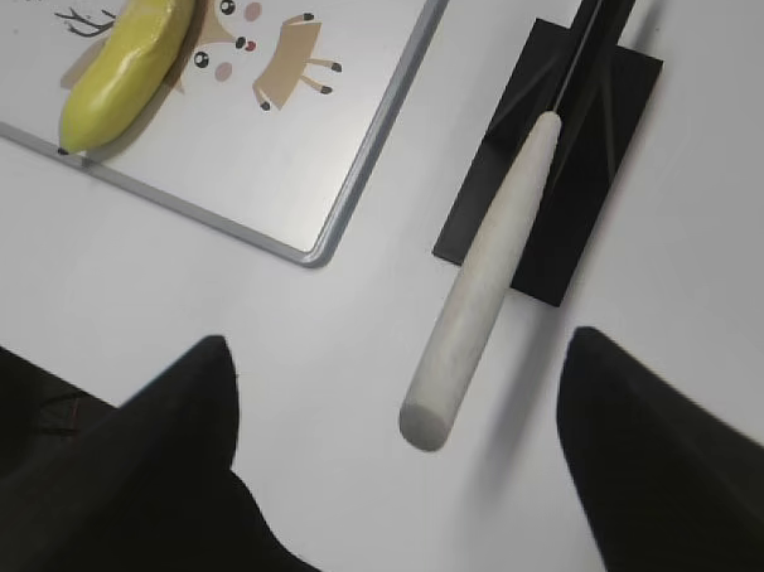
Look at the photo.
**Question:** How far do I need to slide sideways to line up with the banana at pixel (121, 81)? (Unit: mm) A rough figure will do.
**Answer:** left: 159 mm

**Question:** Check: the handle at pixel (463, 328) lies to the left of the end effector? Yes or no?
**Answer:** no

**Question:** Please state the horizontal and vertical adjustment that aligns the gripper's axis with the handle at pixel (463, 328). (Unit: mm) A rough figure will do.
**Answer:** right: 23 mm, down: 38 mm

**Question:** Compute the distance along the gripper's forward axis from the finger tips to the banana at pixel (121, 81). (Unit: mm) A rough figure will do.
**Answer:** 283 mm

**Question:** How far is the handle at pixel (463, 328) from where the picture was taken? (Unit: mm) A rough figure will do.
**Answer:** 212 mm

